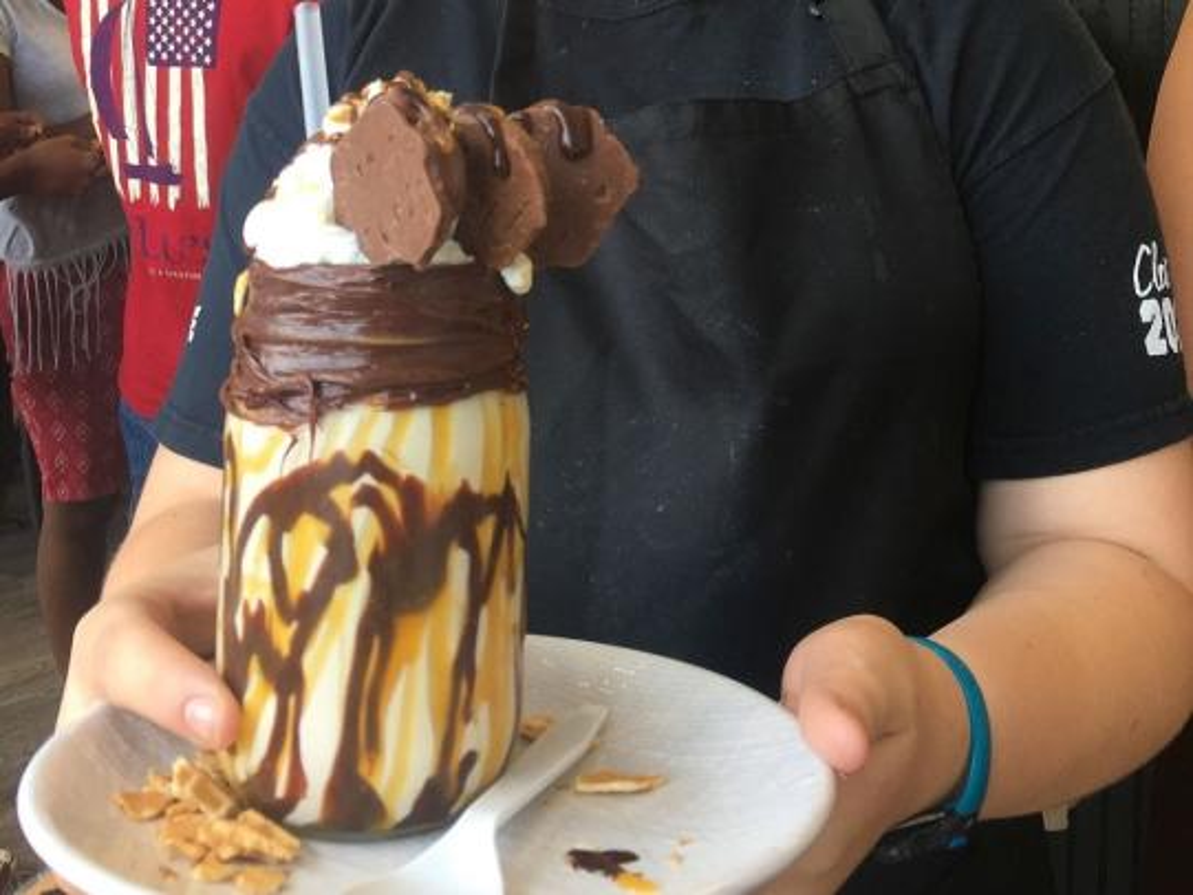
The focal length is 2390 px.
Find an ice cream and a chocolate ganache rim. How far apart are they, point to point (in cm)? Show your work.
Ice cream: at (389, 459), depth ≈ 65.5 cm
Chocolate ganache rim: at (371, 338), depth ≈ 64.9 cm
Difference in the image plane ≈ 3.3 cm
Depth difference = 65.5 − 64.9 = 0.6 cm
Straight-line distance = √(difference in the image plane² + depth difference²) = √(3.3² + 0.6²) = 3.4 cm
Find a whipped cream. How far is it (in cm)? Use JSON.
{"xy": [318, 230], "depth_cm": 65.1}
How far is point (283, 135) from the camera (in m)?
0.885
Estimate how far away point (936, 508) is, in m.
0.876
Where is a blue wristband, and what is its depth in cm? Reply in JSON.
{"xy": [971, 788], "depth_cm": 76.5}
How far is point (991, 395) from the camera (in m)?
0.874
